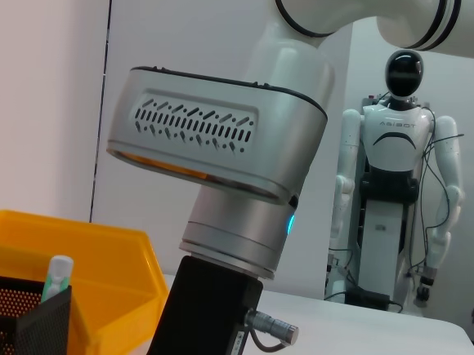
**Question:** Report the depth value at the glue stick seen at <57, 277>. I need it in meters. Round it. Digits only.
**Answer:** 0.34

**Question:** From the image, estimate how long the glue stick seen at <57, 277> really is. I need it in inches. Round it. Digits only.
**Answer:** 1

